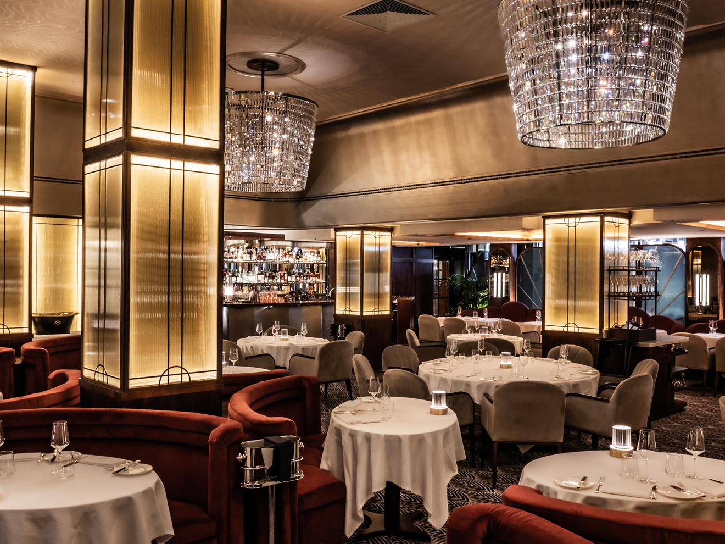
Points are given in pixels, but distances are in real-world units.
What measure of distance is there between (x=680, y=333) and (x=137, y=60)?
1025cm

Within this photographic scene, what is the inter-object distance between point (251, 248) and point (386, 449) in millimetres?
10712

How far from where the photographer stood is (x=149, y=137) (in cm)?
399

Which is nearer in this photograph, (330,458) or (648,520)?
(648,520)

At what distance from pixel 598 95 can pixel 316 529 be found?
2998mm

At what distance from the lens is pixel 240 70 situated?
709 cm

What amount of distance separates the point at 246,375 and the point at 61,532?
3.08 meters

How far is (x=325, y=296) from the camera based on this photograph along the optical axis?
49.8 feet

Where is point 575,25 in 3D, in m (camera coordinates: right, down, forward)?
(0.96, -1.12, 2.73)

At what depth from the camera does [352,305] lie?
12398 millimetres

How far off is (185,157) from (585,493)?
3.18 m

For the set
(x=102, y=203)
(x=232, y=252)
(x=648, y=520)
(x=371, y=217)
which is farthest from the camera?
(x=232, y=252)

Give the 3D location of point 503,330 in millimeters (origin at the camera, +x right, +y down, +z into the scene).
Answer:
(2676, 1107, 11428)

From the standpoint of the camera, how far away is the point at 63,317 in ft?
27.9

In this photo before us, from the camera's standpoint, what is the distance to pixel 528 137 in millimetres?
3467

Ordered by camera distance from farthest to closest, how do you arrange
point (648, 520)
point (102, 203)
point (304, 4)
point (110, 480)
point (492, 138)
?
point (492, 138), point (304, 4), point (102, 203), point (110, 480), point (648, 520)

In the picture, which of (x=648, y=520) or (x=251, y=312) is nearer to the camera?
(x=648, y=520)

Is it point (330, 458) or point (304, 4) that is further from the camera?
point (304, 4)

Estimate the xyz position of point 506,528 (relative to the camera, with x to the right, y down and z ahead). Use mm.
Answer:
(527, 941, 2218)

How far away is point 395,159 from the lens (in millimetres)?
10204

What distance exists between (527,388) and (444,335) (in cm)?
785

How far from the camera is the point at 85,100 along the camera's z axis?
173 inches

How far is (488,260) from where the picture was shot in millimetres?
19291
